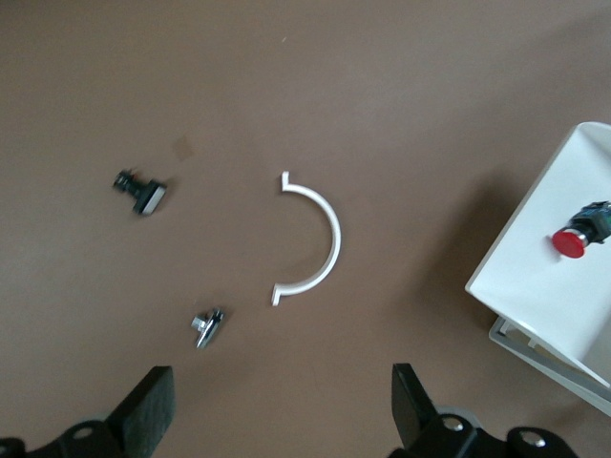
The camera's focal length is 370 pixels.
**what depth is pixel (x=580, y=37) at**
Roughly 59.8 cm.

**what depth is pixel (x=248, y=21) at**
Roughly 52.8 cm.

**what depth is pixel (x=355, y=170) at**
Roughly 56.4 cm.

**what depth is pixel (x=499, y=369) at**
Roughly 62.4 cm.

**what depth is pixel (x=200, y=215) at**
Roughly 53.7 cm.

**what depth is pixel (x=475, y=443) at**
Roughly 9.8 cm.

